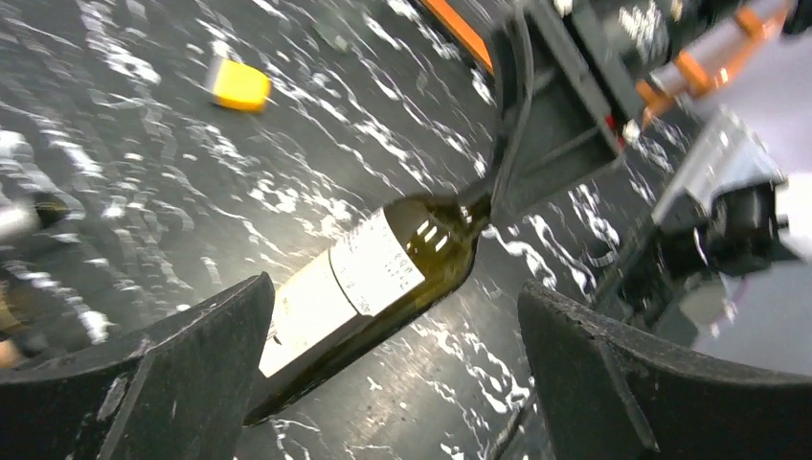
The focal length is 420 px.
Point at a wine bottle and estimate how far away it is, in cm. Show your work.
Location: (398, 263)
Opposite edges: (331, 247), (391, 334)
Size in pixels = √((391 - 331)² + (334 - 247)²) = 106 px
True size ≈ 6.7 cm
Distance = focal length · true size / size in pixels = 420 · 6.7 / 106 = 26.5 cm
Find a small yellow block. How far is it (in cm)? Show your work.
Location: (237, 85)
Opposite edges: (206, 76), (267, 96)
Size in pixels = √((267 - 206)² + (96 - 76)²) = 64 px
True size ≈ 6.1 cm
Distance = focal length · true size / size in pixels = 420 · 6.1 / 64 = 40.0 cm
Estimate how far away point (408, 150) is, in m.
0.47
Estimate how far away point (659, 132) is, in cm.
58.9
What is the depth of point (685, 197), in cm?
55.9
